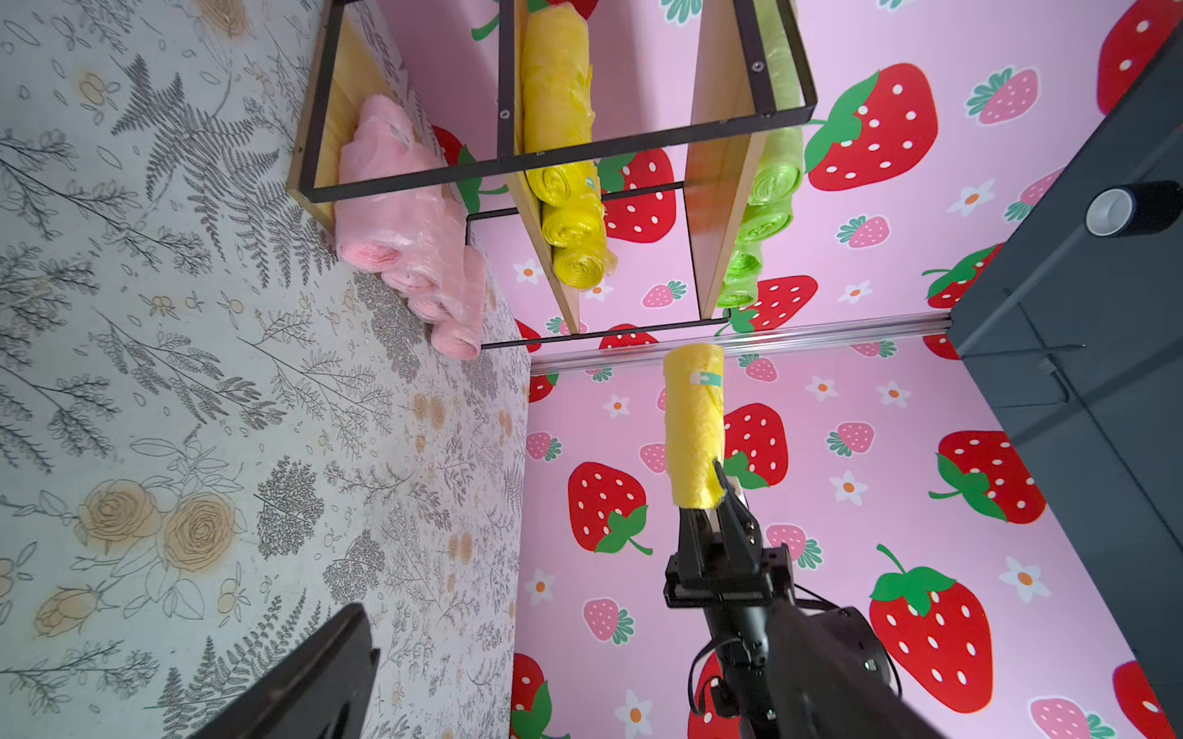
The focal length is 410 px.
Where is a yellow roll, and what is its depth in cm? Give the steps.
Position in the image: (692, 363)
Endpoints: (666, 427), (723, 426)
Size in pixels = √((723 − 666)² + (427 − 426)²) = 57 px
Real size ≈ 4.6 cm
Distance = focal length × real size / size in pixels = 410 × 4.6 / 57 = 33.1 cm
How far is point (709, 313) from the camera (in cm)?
50.4
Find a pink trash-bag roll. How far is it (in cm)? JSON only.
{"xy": [458, 337], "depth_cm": 48.0}
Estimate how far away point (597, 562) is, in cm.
79.1
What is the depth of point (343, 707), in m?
0.08
